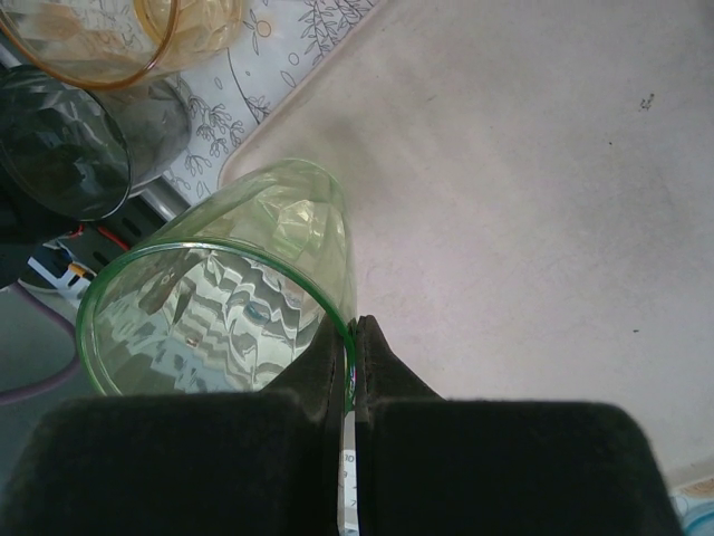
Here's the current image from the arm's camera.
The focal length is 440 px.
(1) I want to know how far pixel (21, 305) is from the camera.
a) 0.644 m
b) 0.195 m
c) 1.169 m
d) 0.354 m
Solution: d) 0.354 m
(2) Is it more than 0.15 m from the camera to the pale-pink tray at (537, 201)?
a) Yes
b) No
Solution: a) Yes
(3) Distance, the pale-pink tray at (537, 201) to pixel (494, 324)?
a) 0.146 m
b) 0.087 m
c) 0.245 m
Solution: b) 0.087 m
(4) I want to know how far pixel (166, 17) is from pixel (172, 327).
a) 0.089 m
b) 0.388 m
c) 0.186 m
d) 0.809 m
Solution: c) 0.186 m
